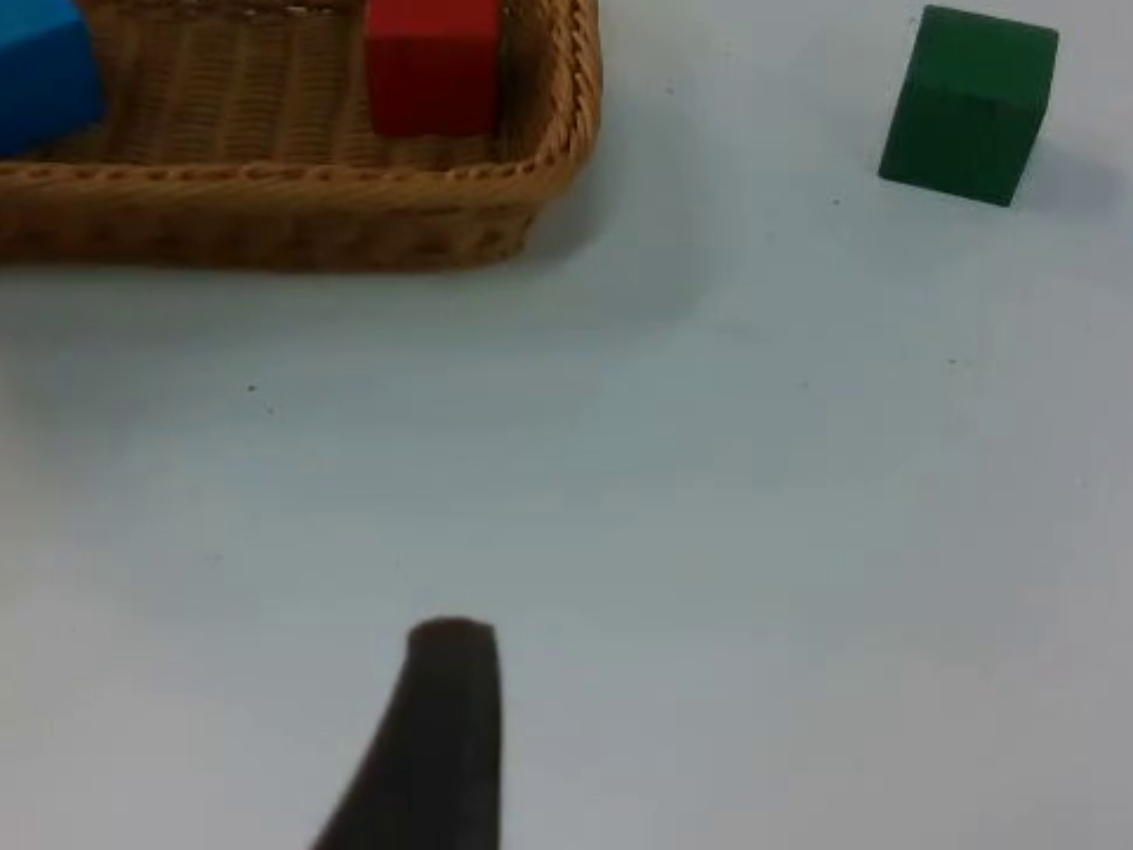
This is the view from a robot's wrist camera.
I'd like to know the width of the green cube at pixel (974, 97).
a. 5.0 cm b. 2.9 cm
a
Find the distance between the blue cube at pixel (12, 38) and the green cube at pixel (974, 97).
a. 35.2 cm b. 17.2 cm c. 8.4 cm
a
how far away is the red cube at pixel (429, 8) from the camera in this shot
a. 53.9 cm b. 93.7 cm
a
